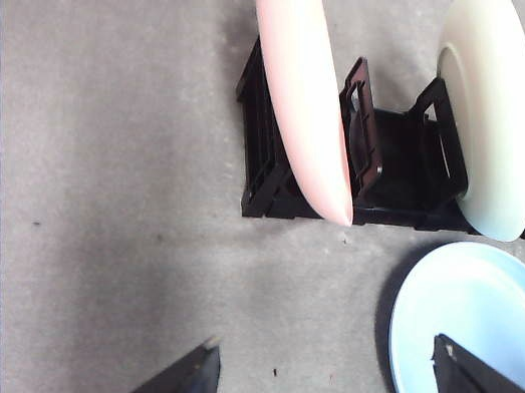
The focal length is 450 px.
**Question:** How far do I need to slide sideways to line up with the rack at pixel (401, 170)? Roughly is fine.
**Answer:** Roughly 7 cm to the right.

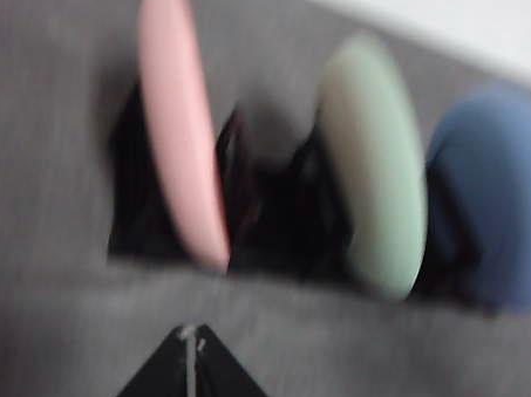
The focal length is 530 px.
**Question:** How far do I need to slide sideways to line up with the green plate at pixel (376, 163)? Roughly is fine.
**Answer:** Roughly 11 cm to the right.

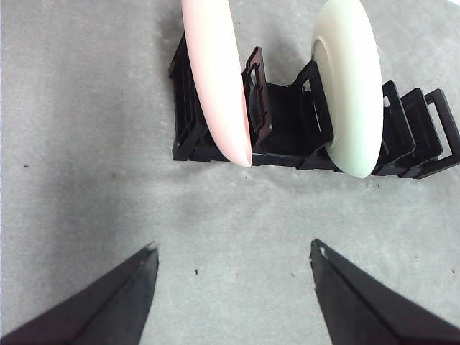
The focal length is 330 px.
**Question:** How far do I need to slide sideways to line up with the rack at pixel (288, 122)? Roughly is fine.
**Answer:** Roughly 7 cm to the right.

